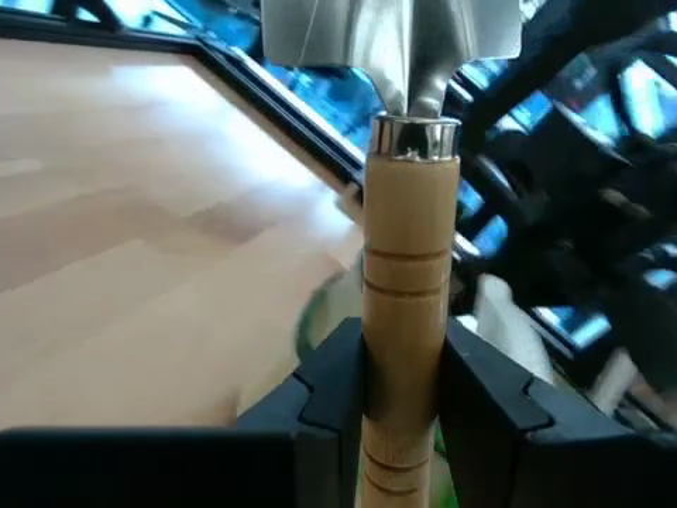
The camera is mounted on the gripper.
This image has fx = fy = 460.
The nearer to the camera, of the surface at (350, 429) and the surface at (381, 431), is the surface at (350, 429).
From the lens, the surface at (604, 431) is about 5.5 centimetres away.
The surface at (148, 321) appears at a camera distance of 29.4 centimetres.
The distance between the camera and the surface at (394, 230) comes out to 8.2 centimetres.
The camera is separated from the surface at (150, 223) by 36.1 centimetres.
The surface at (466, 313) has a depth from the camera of 28.5 centimetres.
